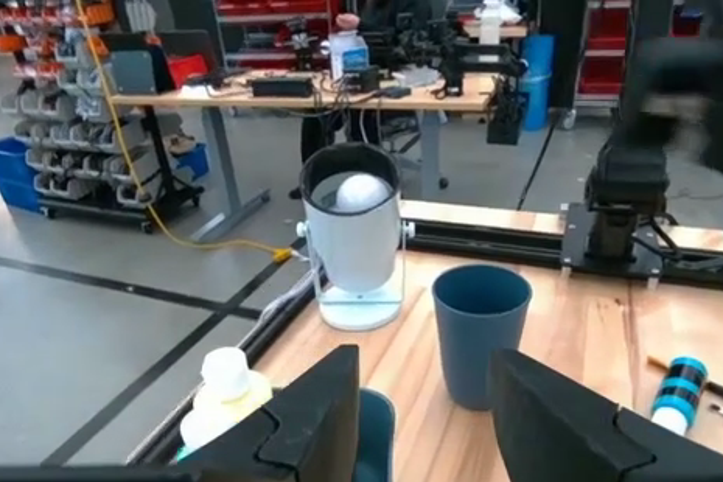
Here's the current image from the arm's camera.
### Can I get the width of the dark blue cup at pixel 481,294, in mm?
70 mm

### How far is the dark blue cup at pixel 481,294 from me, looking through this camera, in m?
0.476 m

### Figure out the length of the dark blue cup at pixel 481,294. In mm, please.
135 mm

